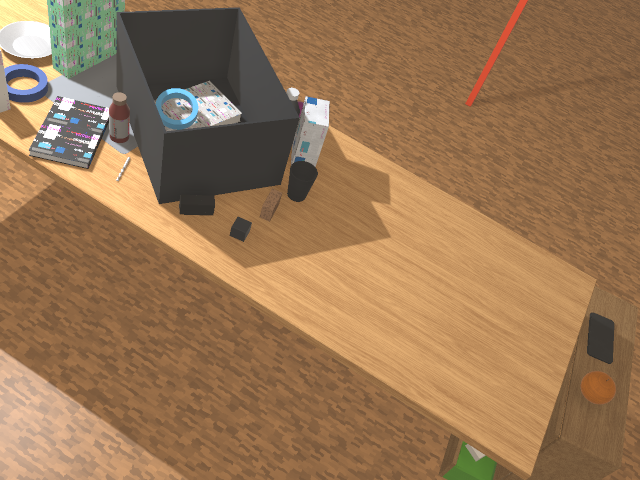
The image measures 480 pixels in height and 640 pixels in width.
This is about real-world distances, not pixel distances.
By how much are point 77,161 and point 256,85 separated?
18.10 inches

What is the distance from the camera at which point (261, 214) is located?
1533mm

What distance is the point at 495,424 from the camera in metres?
1.357

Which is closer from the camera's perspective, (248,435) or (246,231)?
(246,231)

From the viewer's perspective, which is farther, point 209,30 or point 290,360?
point 290,360

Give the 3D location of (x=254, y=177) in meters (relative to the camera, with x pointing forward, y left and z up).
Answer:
(1.558, 0.153, 0.146)

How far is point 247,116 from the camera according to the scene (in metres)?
1.726

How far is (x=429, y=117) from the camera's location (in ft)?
10.748

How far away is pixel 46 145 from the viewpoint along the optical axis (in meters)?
1.500

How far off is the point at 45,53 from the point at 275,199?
0.730 metres

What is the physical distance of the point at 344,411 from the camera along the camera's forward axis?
7.245ft

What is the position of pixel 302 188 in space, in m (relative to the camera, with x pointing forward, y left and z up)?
(1.554, 0.041, 0.120)

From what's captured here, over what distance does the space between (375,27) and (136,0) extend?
1265 mm

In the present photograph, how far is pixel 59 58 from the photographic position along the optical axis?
1.638 metres

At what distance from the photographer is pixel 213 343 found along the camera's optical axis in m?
2.247

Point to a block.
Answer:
(240, 229)

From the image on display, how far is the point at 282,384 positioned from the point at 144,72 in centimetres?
109.7

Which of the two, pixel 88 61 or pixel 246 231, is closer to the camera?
pixel 246 231
